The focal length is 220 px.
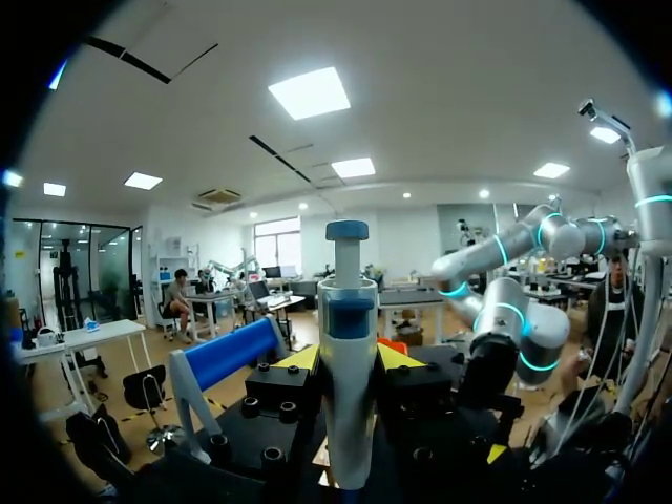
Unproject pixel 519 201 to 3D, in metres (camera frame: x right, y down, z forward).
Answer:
(4.629, -1.650, 4.492)

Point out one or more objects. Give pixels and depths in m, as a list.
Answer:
- pipette (349, 348): 0.086 m

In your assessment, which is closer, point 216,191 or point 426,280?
point 216,191

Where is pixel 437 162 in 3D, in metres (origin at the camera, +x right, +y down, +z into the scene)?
(1.453, -1.606, 3.104)

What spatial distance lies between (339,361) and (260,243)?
6470mm

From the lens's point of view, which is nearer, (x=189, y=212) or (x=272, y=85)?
(x=272, y=85)

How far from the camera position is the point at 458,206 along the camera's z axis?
16.941 ft

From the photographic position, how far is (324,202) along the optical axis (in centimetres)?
489.8

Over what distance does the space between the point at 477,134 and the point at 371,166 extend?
1691mm

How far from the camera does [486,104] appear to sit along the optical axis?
4.953 feet

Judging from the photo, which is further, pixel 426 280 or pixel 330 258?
pixel 330 258

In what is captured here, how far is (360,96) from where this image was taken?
165.1 centimetres

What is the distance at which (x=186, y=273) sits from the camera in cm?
296.5

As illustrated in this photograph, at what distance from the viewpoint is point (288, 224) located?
5931 millimetres

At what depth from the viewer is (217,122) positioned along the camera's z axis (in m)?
1.675

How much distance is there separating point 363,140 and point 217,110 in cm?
176.7

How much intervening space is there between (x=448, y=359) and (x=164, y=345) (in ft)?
12.309

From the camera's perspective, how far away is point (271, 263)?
6.004 meters
